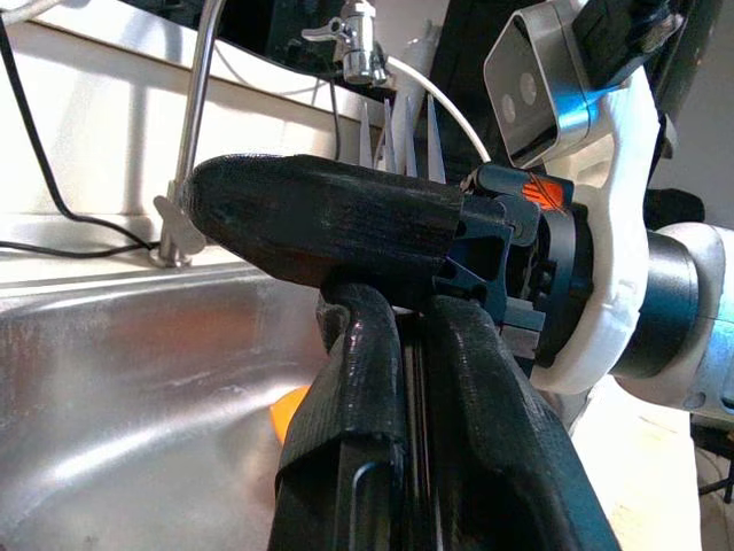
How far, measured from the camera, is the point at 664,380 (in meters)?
0.13

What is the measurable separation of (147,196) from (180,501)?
0.33 m

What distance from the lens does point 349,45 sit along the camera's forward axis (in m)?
0.35

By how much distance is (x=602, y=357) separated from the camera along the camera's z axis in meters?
0.12

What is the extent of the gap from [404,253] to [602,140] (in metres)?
0.07

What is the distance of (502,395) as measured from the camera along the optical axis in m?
0.06

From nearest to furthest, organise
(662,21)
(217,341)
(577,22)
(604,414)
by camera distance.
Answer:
(662,21), (577,22), (604,414), (217,341)

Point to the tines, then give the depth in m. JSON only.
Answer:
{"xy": [396, 133], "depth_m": 0.697}

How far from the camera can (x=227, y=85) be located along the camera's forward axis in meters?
0.55

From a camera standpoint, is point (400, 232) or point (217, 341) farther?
point (217, 341)

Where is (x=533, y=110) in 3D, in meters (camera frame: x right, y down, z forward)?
(0.051, -0.050, 0.137)

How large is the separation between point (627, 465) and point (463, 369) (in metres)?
0.38

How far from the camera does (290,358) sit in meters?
0.64

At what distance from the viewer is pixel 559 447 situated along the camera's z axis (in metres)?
0.06

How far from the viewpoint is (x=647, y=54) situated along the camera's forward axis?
10.5 cm

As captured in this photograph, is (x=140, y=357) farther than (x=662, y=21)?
Yes

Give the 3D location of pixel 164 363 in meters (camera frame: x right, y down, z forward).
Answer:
(-0.215, 0.092, 0.498)

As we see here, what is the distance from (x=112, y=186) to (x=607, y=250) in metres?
0.52
